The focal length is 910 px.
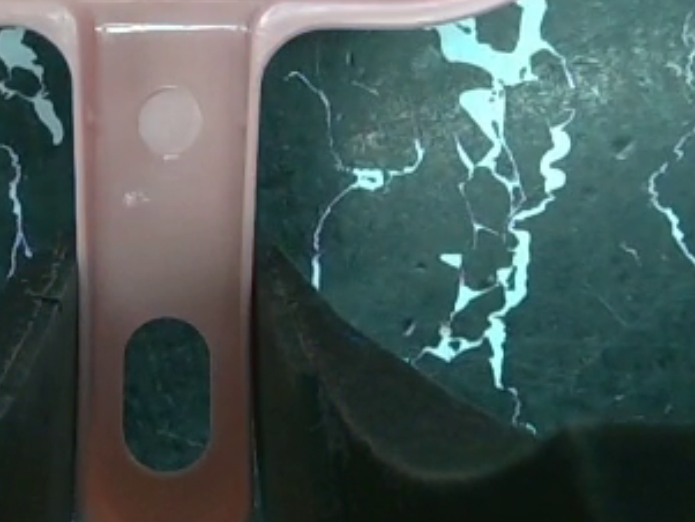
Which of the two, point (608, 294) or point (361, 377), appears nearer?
point (361, 377)

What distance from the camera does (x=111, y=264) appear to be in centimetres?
12.6

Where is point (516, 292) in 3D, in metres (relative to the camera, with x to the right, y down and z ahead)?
(0.035, 0.006, 0.206)

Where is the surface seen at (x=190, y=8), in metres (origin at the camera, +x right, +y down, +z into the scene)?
(-0.022, -0.036, 0.125)

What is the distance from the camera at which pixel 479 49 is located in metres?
0.185

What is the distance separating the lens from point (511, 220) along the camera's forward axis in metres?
0.199

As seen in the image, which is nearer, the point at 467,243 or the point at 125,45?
the point at 125,45

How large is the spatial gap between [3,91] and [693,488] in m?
0.171

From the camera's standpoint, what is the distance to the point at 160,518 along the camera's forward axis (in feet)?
0.427

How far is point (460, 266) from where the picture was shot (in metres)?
0.202

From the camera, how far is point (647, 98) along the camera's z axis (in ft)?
0.629

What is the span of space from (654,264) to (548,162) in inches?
1.28

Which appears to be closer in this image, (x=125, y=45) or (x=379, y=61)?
(x=125, y=45)

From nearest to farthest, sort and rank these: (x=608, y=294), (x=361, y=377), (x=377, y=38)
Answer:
(x=361, y=377) → (x=377, y=38) → (x=608, y=294)

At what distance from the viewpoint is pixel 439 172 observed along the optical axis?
19.4cm

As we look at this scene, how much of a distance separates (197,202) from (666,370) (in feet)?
0.420

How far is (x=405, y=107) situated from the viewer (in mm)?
188

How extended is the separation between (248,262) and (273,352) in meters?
0.036

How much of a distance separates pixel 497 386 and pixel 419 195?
4.8 cm

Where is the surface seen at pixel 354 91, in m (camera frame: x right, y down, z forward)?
(0.001, -0.035, 0.186)

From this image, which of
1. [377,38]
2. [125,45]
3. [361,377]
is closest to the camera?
[361,377]

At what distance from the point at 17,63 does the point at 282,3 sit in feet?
0.264

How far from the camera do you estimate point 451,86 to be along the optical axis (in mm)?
187
